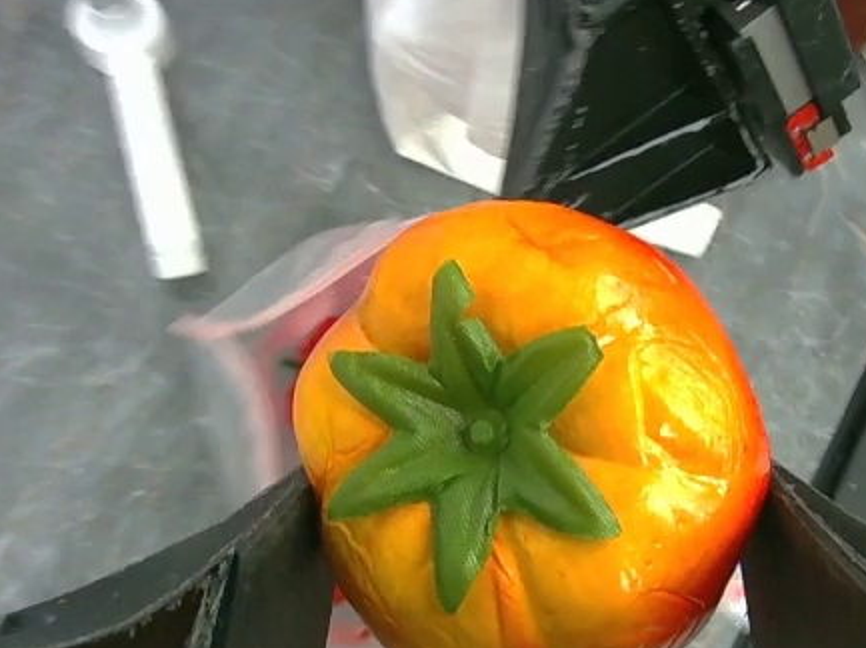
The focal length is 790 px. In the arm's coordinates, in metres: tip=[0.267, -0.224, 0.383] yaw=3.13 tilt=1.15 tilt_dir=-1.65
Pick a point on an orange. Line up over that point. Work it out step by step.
Orange: at (521, 433)
Where the gripper would land: (542, 472)
Gap right in the image ≈ -0.009 m
Gap up in the image ≈ -0.001 m
Image right, in the arm's axes = (cos(yaw), sin(yaw)) = (cos(3.13), sin(3.13)) = (-1.000, 0.012)
Image up, in the arm's axes = (-sin(yaw), cos(yaw)) = (-0.012, -1.000)
Move = gap right · image right + gap up · image up = -0.009 · (-1.000, 0.012) + (-0.001) · (-0.012, -1.000) = (0.009, 0.001) m
Goal = tip + move = (0.267, -0.224) + (0.009, 0.001) = (0.276, -0.223) m
Length of the move = √(0.009² + 0.001²) = 0.009 m
Lined up before the move (within 0.02 m)? 0.009 < 0.02, so yes
